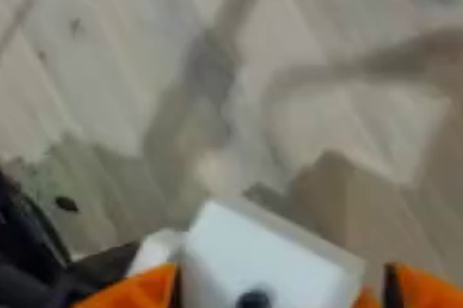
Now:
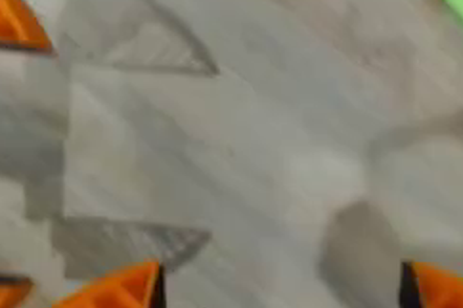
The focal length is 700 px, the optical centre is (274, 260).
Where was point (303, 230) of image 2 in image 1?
out of view
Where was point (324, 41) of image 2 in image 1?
out of view
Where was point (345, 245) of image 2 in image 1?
out of view
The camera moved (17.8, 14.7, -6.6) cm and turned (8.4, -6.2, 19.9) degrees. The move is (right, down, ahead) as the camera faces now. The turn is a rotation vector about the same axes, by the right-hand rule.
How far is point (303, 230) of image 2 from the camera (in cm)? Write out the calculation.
Match in image 1: out of view, so can't triangulate
Depth by eye ≈ 41.7 cm
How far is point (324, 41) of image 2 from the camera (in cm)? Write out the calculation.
Match in image 1: out of view, so can't triangulate
Depth by eye ≈ 39.5 cm
